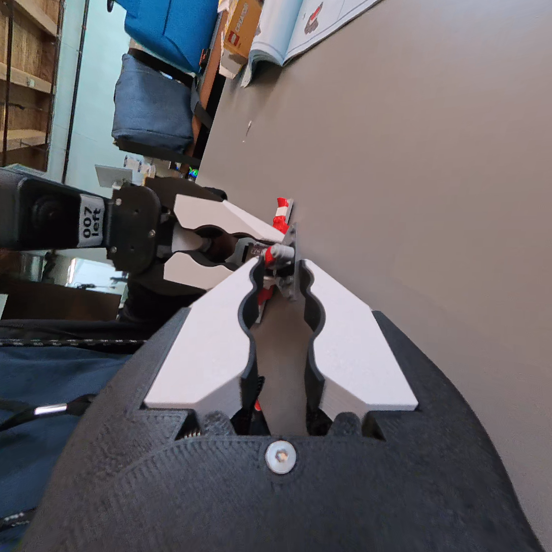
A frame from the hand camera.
What's nearer the camera in this picture, pixel (477, 186) or pixel (12, 190)? Reply in plain English.
Pixel (477, 186) is in front.
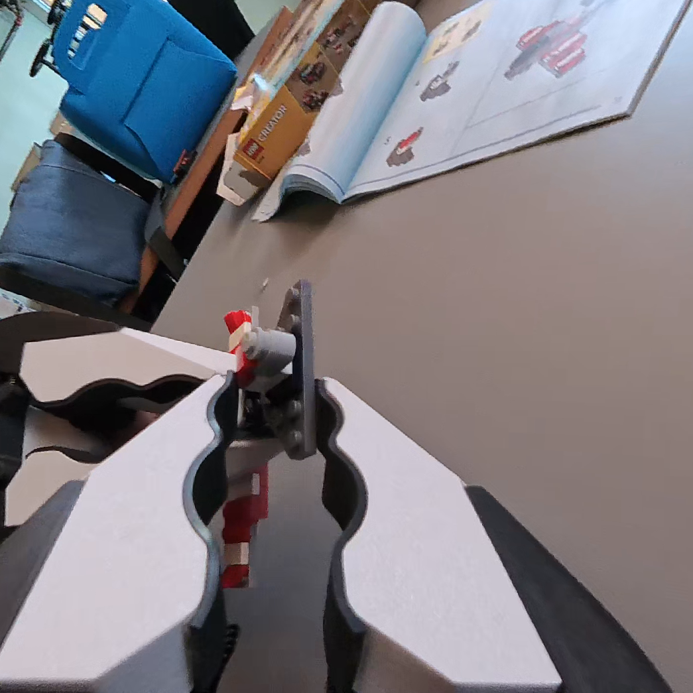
What's nearer the camera in this picture, pixel (353, 284) or pixel (336, 558)? Reply in plain English.
Pixel (336, 558) is in front.
